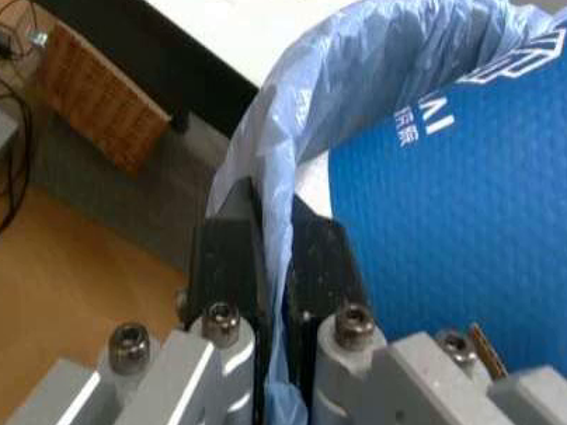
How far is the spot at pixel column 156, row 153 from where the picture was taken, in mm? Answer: 1199 mm
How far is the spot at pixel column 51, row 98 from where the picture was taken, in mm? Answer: 972 mm
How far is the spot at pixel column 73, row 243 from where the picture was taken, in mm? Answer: 1020 mm
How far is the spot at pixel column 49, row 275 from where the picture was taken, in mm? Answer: 942 mm
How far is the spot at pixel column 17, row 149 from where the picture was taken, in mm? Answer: 1031 mm
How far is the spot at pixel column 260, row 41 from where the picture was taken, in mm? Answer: 316 mm
